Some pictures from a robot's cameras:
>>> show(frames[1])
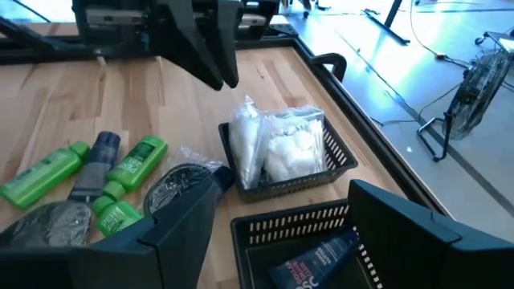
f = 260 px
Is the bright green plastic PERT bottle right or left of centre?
left

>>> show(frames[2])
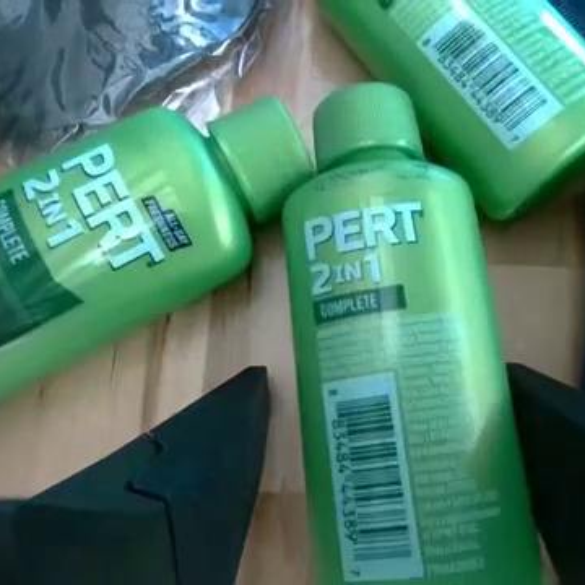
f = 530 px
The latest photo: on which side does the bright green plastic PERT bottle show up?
right

